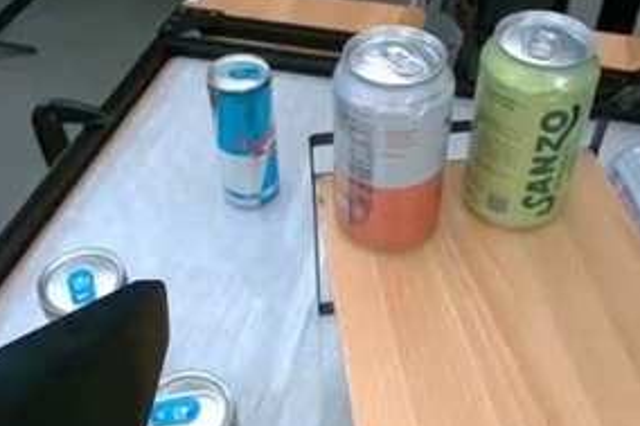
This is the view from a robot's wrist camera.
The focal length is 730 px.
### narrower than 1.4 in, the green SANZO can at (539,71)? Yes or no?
no

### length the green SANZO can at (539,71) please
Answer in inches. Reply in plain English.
Estimated 5.0 in.

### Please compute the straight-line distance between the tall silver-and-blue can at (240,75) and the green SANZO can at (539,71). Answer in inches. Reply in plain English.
Straight line: 11.5 in.

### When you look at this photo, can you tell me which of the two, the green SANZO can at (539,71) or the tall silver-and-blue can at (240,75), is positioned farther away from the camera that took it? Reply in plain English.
That's the tall silver-and-blue can.

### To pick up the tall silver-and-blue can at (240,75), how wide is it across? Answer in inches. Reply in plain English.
1.9 in

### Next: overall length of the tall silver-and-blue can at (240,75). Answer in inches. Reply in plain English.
5.5 in or so.

